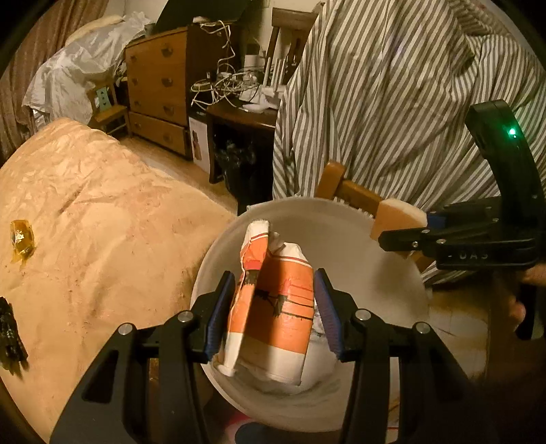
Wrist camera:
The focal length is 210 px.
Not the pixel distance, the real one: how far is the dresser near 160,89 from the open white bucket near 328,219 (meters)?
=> 1.27 meters
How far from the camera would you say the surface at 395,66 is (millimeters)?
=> 380 millimeters
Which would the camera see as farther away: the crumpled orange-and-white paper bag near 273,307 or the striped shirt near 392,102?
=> The striped shirt
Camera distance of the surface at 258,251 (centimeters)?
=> 11 centimeters
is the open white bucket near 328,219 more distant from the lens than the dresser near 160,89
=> No
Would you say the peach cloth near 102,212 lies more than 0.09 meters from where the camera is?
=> Yes
